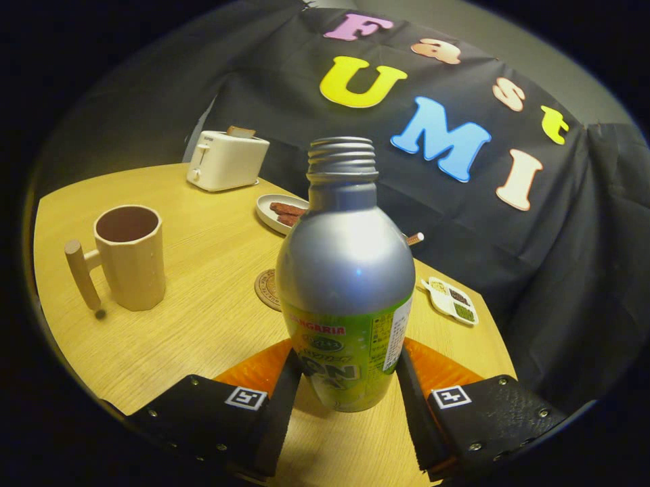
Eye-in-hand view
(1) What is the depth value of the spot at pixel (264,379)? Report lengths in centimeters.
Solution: 8.7
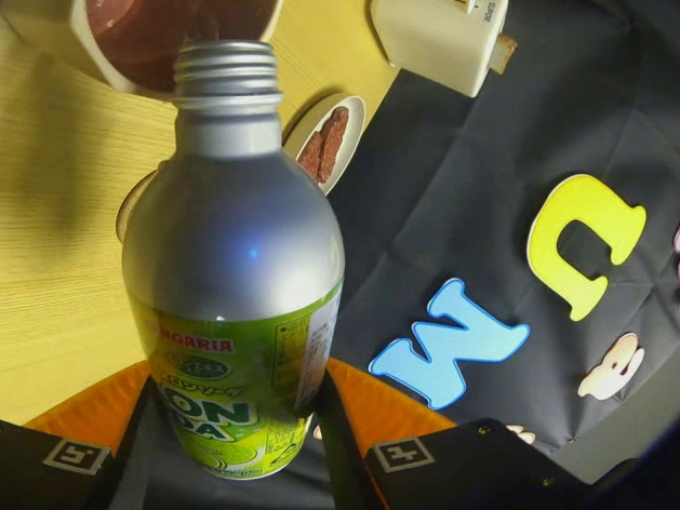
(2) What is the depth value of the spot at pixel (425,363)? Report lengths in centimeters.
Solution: 81.6
